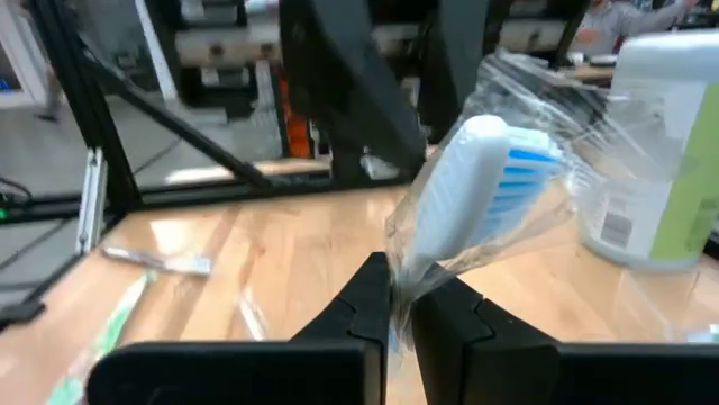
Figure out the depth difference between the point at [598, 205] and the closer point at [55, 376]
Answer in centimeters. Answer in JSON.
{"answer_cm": 7.9}
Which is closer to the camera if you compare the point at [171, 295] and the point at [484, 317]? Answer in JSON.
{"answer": "point at [484, 317]"}
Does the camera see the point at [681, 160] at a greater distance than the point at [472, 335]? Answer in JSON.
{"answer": true}
